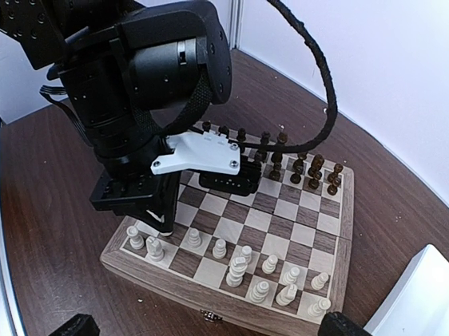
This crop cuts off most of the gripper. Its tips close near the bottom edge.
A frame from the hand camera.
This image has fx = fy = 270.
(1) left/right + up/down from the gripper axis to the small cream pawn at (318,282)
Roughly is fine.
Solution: right by 12 cm, then down by 12 cm
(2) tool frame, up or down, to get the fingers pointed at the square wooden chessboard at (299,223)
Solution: down
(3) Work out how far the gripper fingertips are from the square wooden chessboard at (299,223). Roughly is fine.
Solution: 27 cm
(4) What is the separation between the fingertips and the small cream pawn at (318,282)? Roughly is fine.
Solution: 22 cm
